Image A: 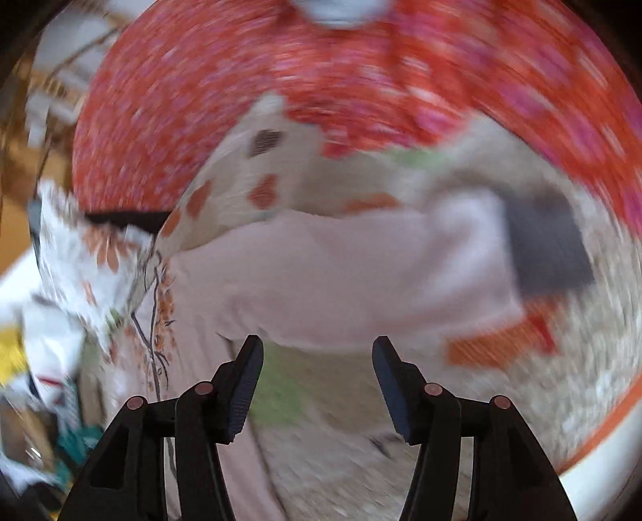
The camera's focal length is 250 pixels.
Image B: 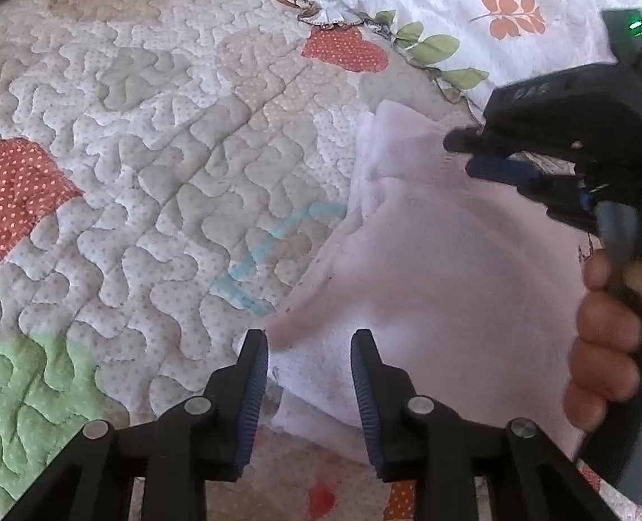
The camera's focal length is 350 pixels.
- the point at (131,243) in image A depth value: 48 cm
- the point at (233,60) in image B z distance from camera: 22 cm
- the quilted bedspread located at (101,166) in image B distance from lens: 15 cm
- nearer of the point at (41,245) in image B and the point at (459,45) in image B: The point at (41,245) in image B
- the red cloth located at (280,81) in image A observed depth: 34 cm
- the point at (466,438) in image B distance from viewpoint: 7 cm
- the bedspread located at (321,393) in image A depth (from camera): 20 cm
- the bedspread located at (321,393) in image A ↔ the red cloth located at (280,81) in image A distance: 48 cm
